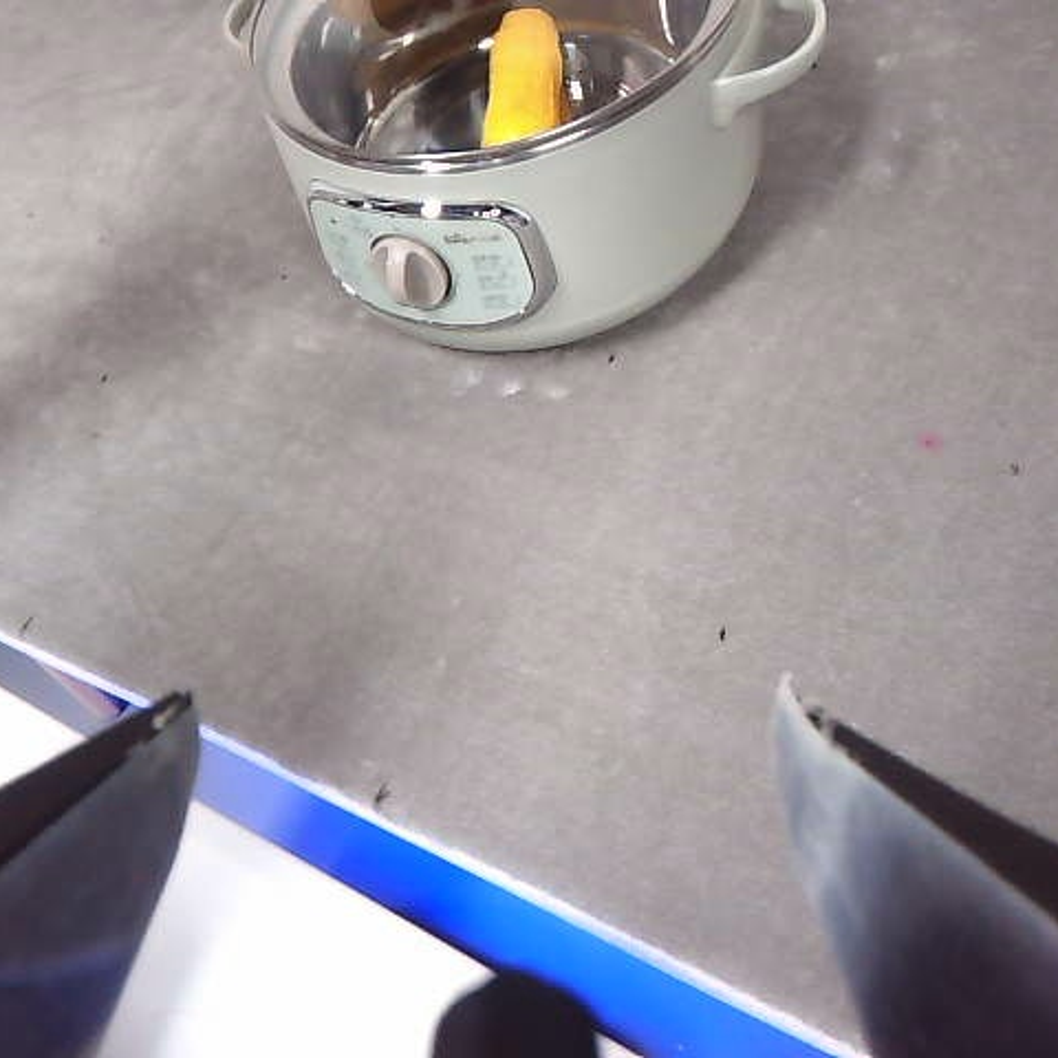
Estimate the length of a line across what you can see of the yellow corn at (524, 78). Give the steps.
Actual size ≈ 3.9 cm
Opposite edges: (490, 78), (563, 78)
Size in pixels = 563 - 490 = 73 px
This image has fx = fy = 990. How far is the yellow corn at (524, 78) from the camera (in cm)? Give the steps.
Depth = focal length × actual size / size in pixels = 990 × 3.9 / 73 = 52.9 cm
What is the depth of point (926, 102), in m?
0.556
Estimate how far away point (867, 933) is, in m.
0.108
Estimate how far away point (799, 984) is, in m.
0.357
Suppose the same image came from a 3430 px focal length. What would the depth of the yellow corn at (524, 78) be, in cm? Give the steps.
Depth = focal length × actual size / size in pixels = 3430 × 3.9 / 73 = 183.2 cm
